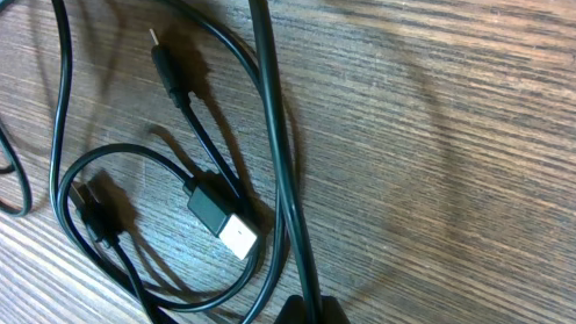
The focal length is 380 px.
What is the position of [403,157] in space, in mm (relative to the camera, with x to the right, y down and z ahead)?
(33, -1, 106)

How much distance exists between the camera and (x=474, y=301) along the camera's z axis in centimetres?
10.4

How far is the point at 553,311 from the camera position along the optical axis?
9.4 cm

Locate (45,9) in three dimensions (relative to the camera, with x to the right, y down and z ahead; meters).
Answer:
(-0.100, -0.063, 0.165)

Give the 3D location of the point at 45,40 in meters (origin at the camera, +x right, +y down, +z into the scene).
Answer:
(-0.103, -0.052, 0.169)

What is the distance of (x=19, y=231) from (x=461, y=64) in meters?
0.23

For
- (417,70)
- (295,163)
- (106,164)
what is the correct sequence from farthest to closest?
(106,164) > (295,163) > (417,70)

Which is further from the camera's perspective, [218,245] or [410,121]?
[218,245]

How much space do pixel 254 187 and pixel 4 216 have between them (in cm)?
16.8

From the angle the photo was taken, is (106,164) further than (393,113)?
Yes

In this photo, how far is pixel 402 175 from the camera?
4.23 inches

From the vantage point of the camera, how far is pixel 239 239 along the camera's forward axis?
0.438 feet

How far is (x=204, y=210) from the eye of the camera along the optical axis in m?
0.14

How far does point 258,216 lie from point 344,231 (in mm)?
32

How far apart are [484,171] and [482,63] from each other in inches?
1.10

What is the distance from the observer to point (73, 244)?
7.53 inches

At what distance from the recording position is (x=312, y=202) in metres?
0.12

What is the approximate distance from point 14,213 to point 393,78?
209 millimetres

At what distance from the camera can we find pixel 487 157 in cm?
9.6

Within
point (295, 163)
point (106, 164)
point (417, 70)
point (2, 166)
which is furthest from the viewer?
point (2, 166)

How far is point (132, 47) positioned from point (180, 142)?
4.0 centimetres

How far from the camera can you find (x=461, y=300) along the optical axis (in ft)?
0.35
